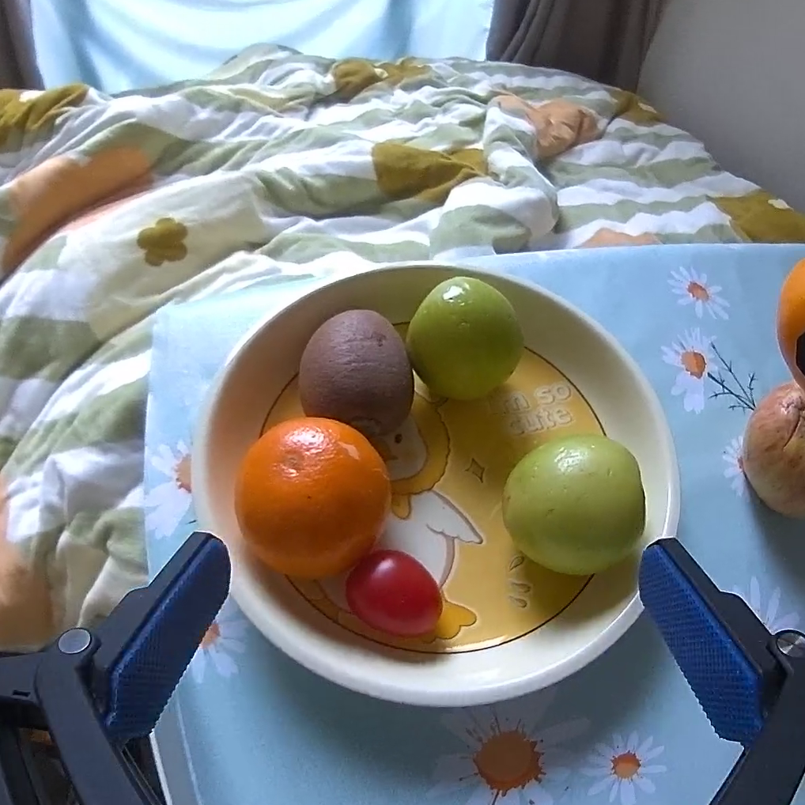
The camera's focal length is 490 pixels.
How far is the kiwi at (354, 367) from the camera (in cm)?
20.9
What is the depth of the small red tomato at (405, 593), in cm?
16.5
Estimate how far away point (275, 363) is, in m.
0.214
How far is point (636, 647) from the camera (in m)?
0.177
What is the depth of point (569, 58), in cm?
115.4
